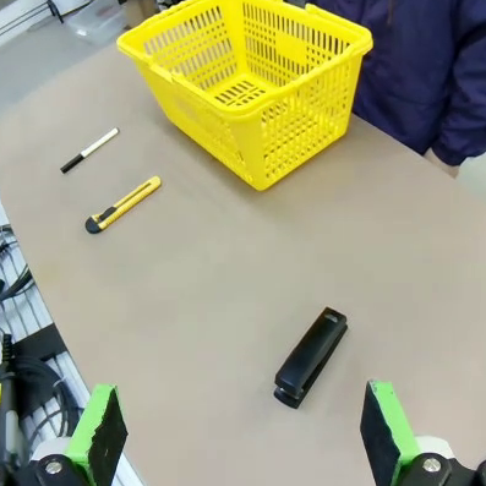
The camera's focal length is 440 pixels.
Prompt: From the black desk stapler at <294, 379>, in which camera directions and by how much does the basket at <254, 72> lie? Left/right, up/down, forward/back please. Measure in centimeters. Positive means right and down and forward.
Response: -2.7, -48.8, +36.6

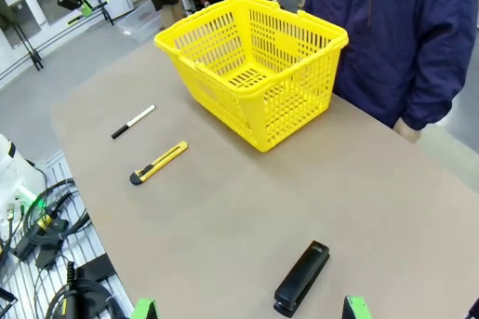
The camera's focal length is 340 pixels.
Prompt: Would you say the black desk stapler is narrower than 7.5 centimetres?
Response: Yes.

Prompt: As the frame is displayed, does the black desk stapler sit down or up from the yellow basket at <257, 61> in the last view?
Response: down

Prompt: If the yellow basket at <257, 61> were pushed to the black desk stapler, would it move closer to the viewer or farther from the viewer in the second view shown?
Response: closer

